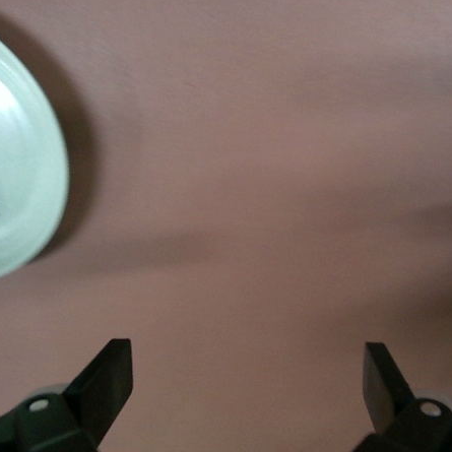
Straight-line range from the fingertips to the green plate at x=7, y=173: 241 millimeters.
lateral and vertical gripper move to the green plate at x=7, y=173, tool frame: Left by 186 millimeters; up by 80 millimeters.
